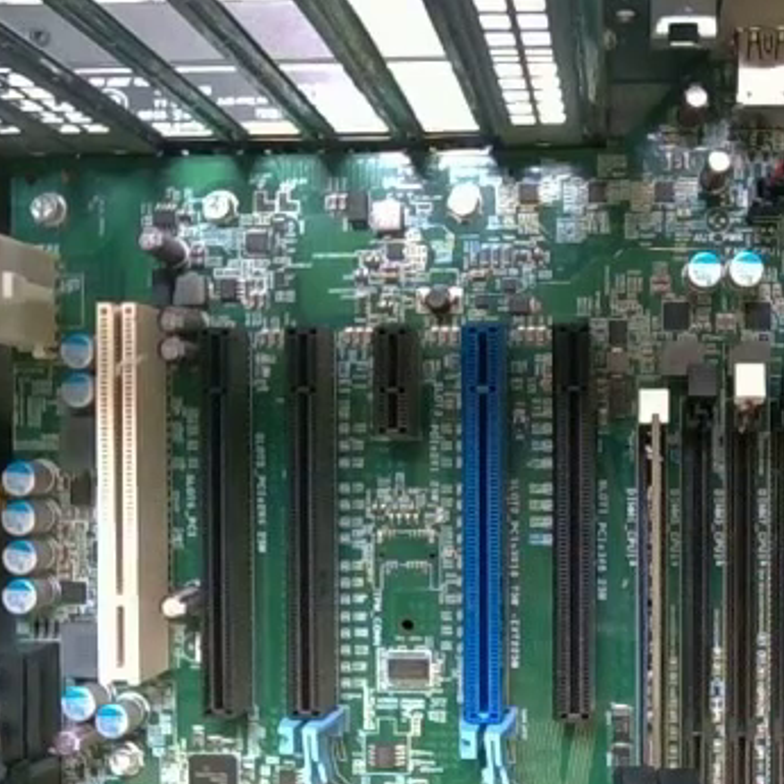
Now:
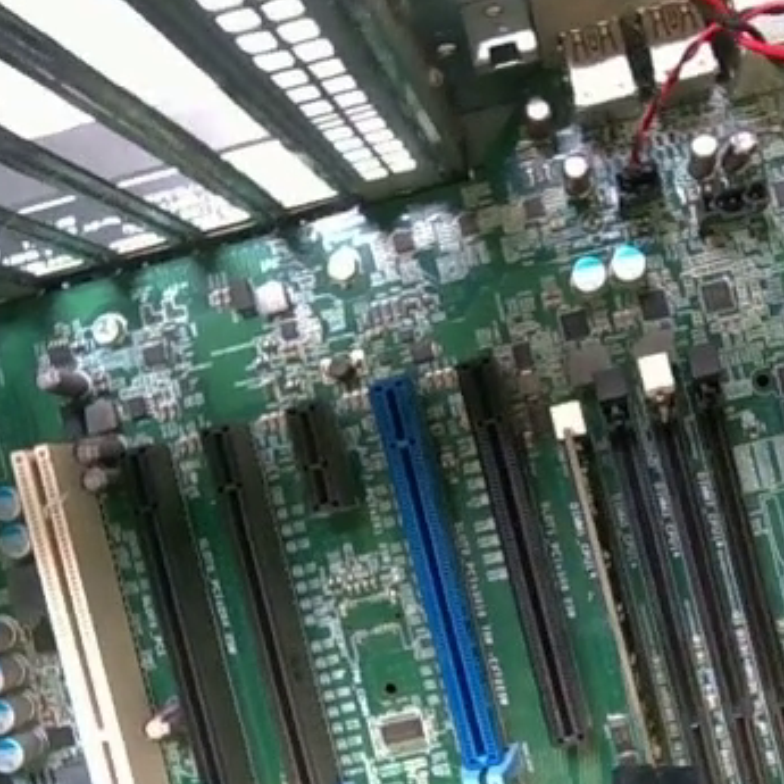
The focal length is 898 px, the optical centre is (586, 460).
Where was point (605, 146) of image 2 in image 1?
[749, 149]
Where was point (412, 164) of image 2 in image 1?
[561, 119]
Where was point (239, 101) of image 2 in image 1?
[433, 12]
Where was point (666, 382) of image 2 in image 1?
[758, 394]
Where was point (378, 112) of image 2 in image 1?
[554, 58]
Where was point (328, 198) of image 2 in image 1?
[468, 132]
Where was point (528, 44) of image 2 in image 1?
[708, 30]
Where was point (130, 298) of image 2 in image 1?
[247, 181]
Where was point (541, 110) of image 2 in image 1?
[700, 98]
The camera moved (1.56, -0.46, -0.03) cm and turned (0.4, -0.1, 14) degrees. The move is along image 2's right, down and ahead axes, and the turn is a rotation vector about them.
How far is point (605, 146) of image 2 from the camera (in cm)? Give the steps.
Same point in image 1: (749, 149)
Lens distortion: small
With the camera's turn undone = (749, 149) rotated by (-0.4, 0.1, -14) degrees = (671, 126)
Shift in x = 671 - 605 = 66 px
Pixels from centre = 671 - 586 = 85 px
Depth = (focal length * move right - pixels from centre * move ahead) / shift = (898 * 1.56 - 85 * (-0.03)) / 66 = (1400.88 - (-2.55)) / 66 = 1403.43 / 66 = 21.3 cm
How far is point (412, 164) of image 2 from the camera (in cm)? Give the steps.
Same point in image 1: (561, 119)
Lens distortion: small
With the camera's turn undone = (561, 119) rotated by (-0.4, 0.1, -14) degrees = (482, 142)
Shift in x = 482 - 412 = 70 px
Pixels from centre = 482 - 586 = -104 px
Depth = (focal length * move right - pixels from centre * move ahead) / shift = (898 * 1.56 - (-104) * (-0.03)) / 70 = (1400.88 - 3.12) / 70 = 1397.76 / 70 = 20.0 cm
